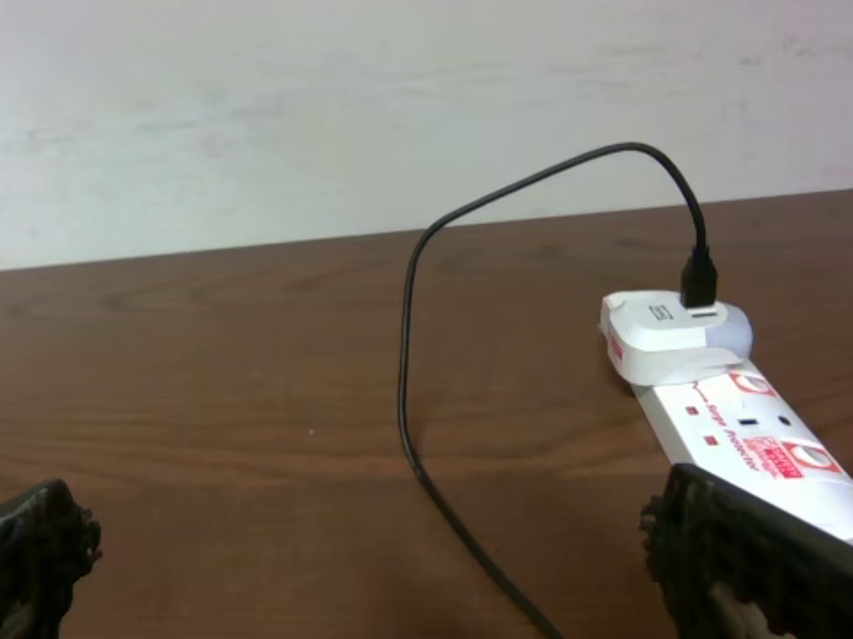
The forward offset of the white adapter block at 729,428 from the gripper's fingertips along the gripper's axis is 16.6 cm.
Measured against the claw, the white adapter block at 729,428 lies right.
